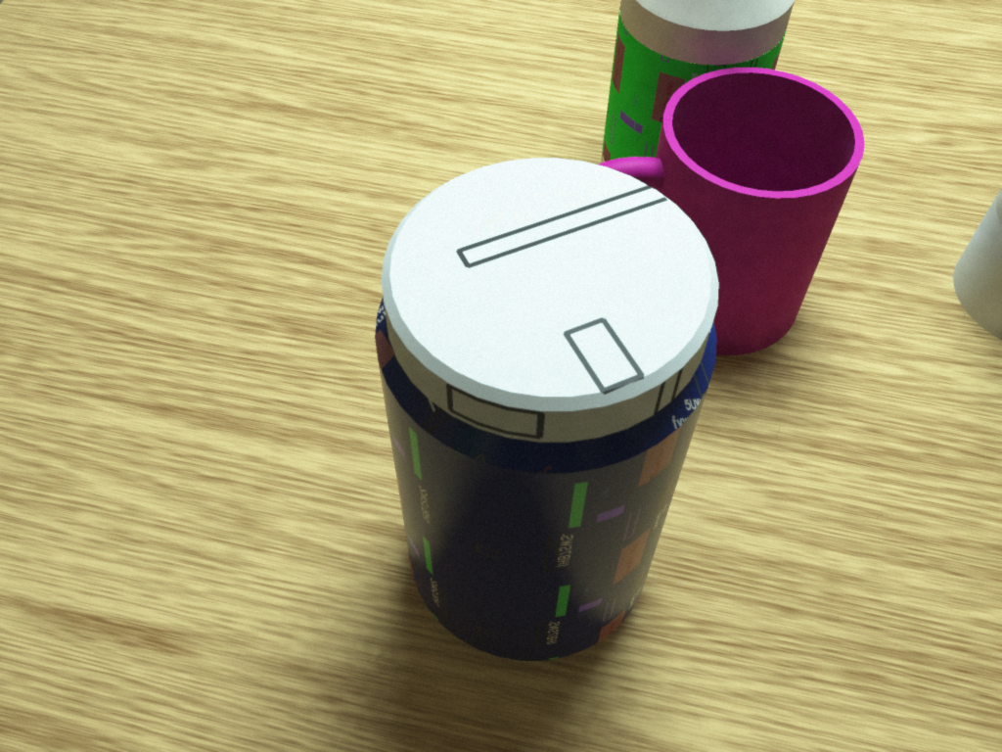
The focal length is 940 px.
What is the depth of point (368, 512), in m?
0.316
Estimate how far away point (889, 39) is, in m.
0.475
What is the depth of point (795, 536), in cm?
31.2
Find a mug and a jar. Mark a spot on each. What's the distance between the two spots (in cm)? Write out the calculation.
Mug: at (757, 152), depth ≈ 35.4 cm
Jar: at (541, 395), depth ≈ 17.8 cm
Gap in the image plane ≈ 12.5 cm
Depth gap = 35.4 - 17.8 = 17.6 cm
Distance = √(gap in the image plane² + depth gap²) = √(12.5² + 17.6²) = 21.6 cm
